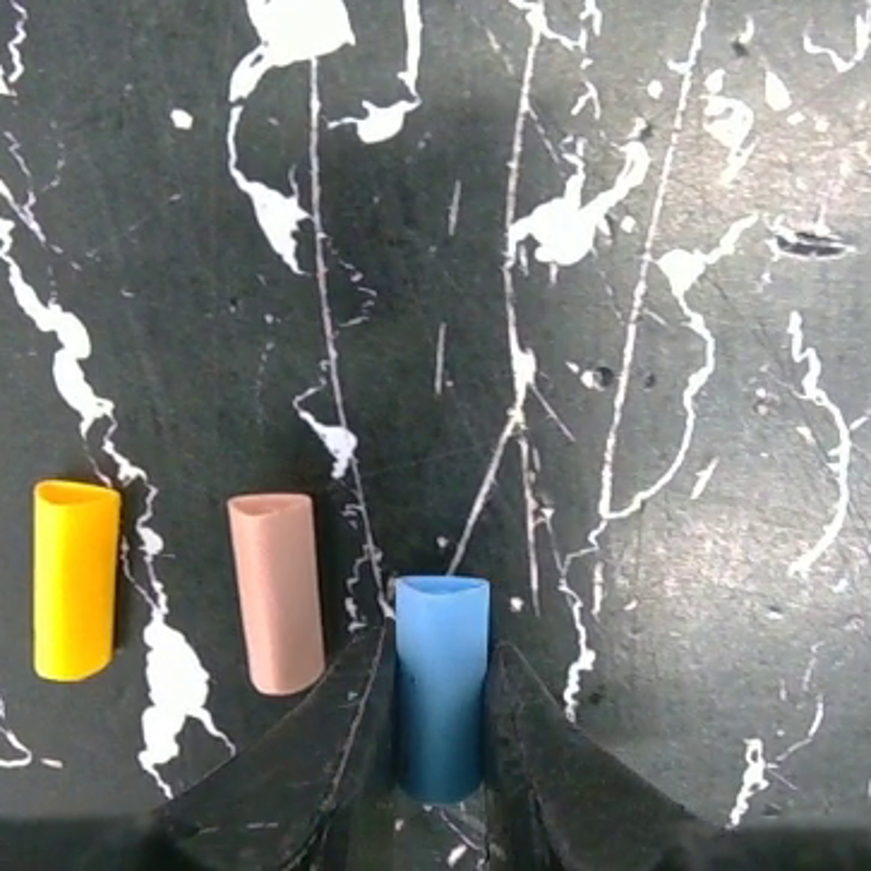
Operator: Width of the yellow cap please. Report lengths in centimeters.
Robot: 1.2 centimetres
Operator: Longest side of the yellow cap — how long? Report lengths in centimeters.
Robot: 3.2 centimetres
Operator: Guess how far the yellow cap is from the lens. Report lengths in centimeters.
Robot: 14.3 centimetres
